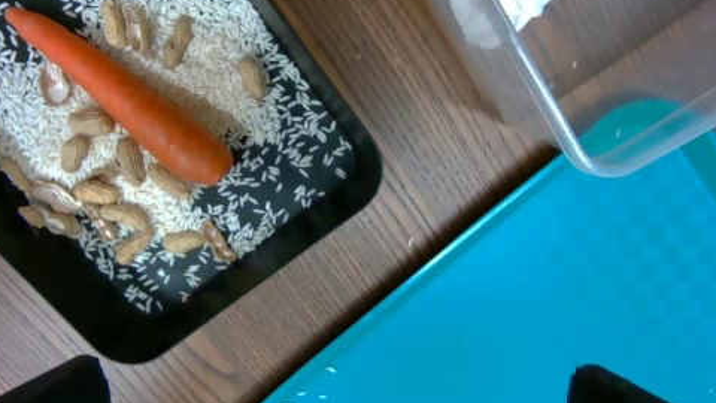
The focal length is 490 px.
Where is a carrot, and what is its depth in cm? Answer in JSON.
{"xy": [176, 138], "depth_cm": 24.7}
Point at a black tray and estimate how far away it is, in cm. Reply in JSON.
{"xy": [126, 335], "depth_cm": 28.2}
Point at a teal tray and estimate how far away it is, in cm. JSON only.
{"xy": [637, 275], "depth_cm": 31.0}
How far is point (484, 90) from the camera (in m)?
0.279
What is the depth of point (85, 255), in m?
0.285
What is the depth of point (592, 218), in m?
0.299
